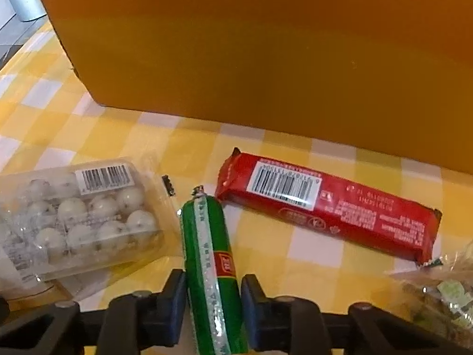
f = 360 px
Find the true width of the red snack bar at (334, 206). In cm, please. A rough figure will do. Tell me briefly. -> About 3 cm.
